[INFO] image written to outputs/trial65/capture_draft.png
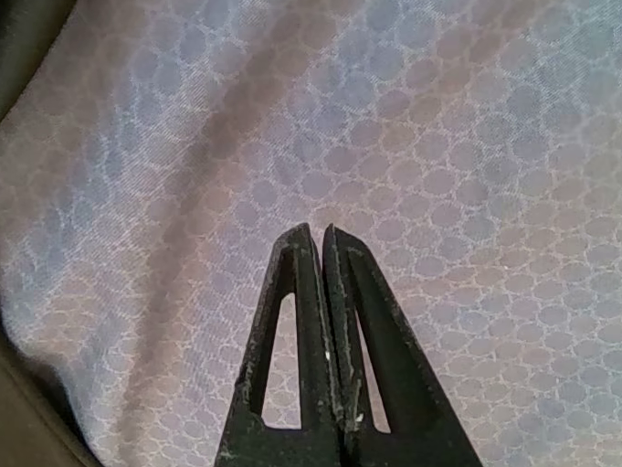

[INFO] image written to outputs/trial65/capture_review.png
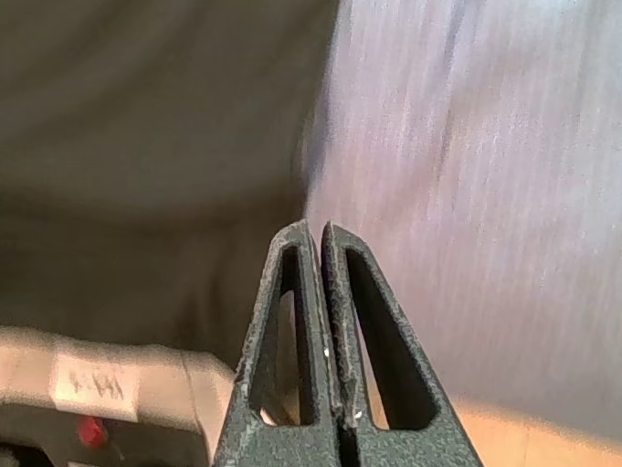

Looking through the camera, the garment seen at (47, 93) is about 328 mm away.
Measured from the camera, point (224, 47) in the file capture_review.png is 324 mm away.
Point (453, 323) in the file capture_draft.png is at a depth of 176 mm.
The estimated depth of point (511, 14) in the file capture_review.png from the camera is 312 mm.
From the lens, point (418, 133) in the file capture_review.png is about 308 mm away.
